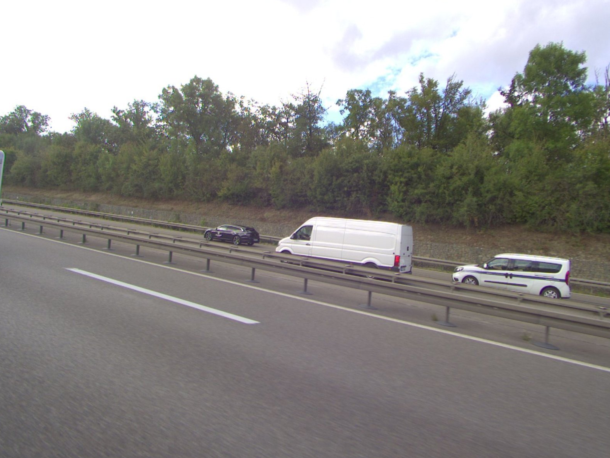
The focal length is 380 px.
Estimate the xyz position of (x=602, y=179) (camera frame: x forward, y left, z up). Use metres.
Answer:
(24.03, -18.77, 3.01)

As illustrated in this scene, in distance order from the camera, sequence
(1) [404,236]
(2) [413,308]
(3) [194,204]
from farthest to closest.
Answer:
(3) [194,204], (1) [404,236], (2) [413,308]

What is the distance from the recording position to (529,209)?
25465 millimetres

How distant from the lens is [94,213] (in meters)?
46.8

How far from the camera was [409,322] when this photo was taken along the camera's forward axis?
8.51 metres

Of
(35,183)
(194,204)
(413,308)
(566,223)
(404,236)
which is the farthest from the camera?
(35,183)

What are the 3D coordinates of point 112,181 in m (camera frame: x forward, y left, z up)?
(51.39, 25.70, 6.11)

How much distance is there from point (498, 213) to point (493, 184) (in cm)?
216

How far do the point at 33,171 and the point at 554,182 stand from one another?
71.3m

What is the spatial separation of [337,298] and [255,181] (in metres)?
29.0

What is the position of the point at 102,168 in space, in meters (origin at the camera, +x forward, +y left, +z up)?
(52.11, 27.50, 7.90)

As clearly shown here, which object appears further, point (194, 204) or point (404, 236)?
point (194, 204)

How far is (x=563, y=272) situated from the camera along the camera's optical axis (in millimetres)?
15447

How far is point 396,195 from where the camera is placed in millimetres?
29885

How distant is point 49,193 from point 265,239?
4647 cm

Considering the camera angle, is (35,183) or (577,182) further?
(35,183)

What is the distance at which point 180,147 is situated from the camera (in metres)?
46.3

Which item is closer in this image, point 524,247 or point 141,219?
point 524,247

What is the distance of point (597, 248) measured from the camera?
2262 centimetres

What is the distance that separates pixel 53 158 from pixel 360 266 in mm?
61961

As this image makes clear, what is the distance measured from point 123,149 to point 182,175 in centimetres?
1138

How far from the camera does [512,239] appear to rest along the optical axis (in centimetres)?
2505

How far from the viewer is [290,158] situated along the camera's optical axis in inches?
1480
